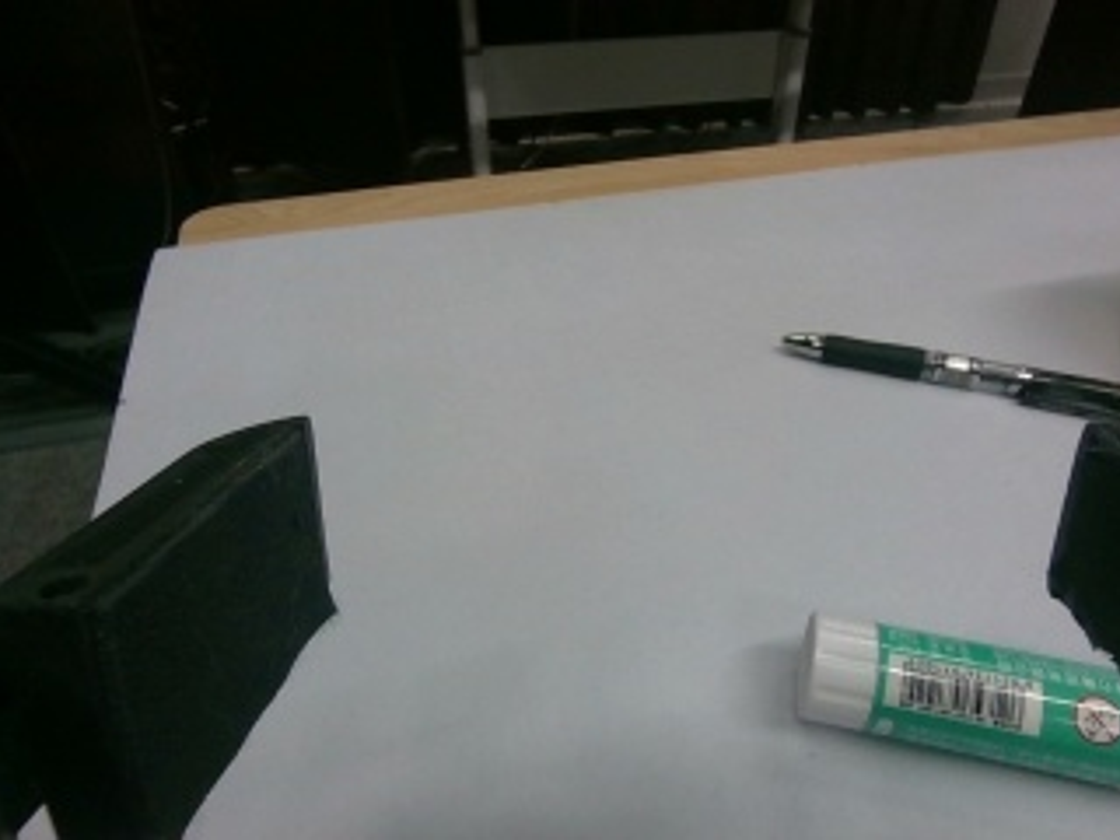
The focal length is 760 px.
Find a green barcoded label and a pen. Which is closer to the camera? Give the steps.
Green barcoded label: pixel (1016, 708), depth ≈ 16.4 cm
Pen: pixel (1044, 390), depth ≈ 28.2 cm
Compare the depths: 16.4 < 28.2
Closer to the camera: green barcoded label
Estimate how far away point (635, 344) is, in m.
0.310
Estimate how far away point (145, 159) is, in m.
1.227
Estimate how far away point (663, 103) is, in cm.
182.5
